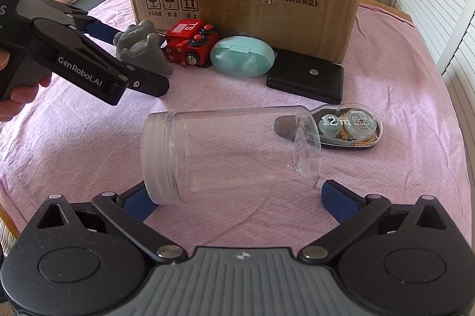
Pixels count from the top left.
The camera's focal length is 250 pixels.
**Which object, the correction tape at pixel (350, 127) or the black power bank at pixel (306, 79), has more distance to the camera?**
the black power bank

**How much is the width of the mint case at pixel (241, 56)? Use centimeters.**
5.8 cm

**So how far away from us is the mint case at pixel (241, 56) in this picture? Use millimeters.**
210 mm

